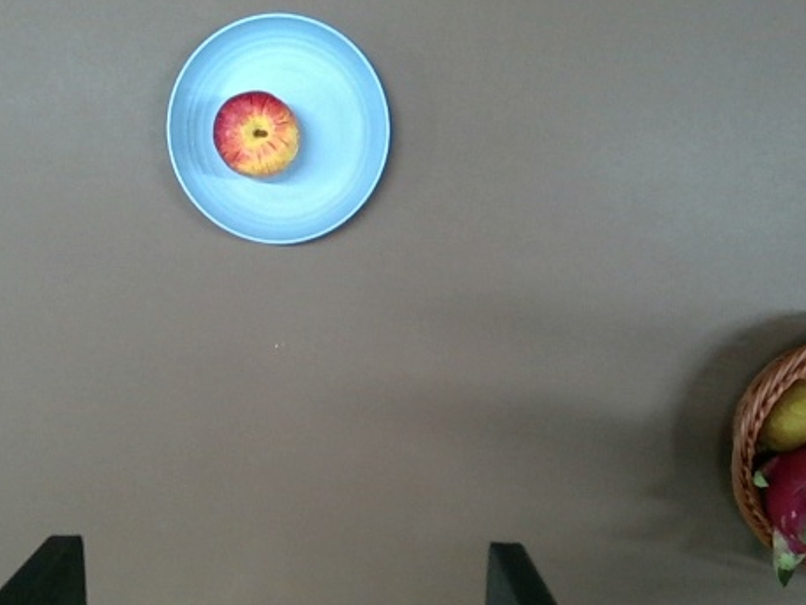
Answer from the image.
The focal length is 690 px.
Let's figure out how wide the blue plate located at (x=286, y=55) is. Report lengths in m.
0.198 m.

